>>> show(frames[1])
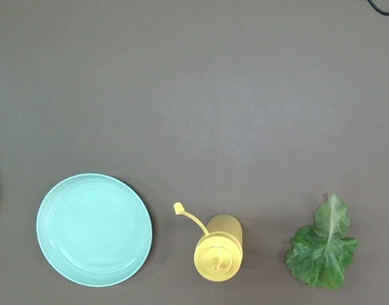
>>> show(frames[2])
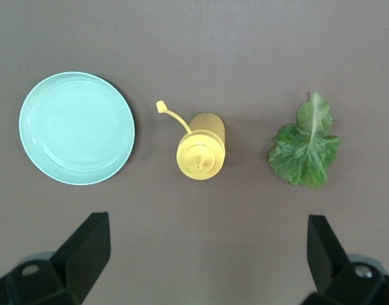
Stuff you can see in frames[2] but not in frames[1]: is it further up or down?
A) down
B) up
A) down

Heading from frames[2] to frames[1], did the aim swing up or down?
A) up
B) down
A) up

